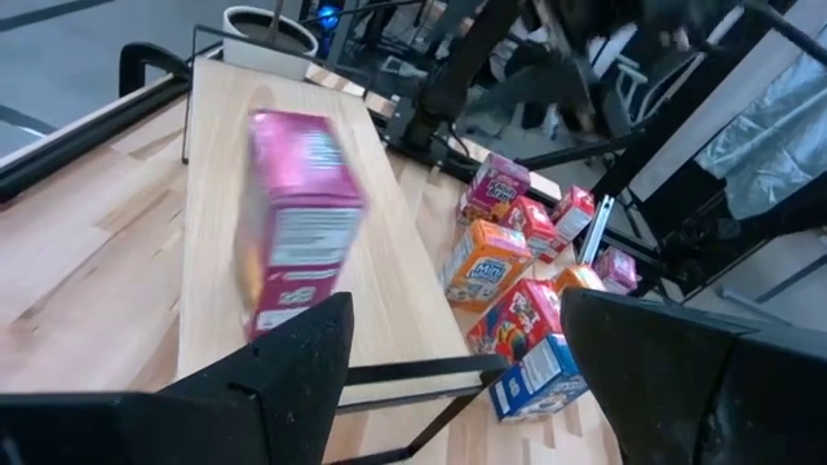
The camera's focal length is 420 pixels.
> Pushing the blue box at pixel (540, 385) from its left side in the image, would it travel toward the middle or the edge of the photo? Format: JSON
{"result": "the edge"}
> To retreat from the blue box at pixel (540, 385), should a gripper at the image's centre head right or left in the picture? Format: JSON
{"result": "left"}
